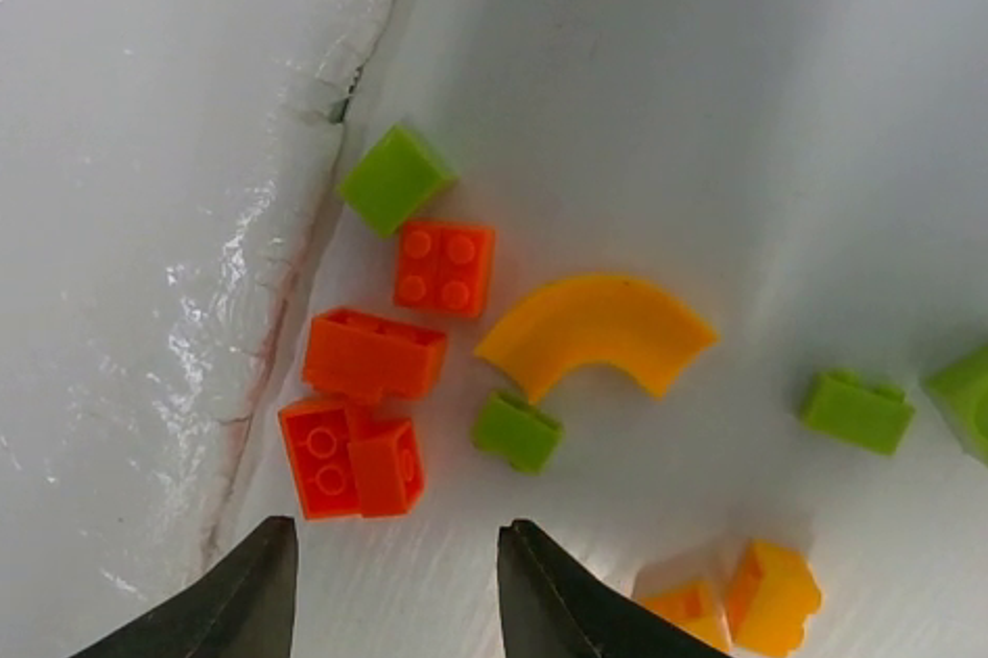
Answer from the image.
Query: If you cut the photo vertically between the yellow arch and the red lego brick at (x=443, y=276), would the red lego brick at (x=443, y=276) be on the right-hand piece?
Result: no
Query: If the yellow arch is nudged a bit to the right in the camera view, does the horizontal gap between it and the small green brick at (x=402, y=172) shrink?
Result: no
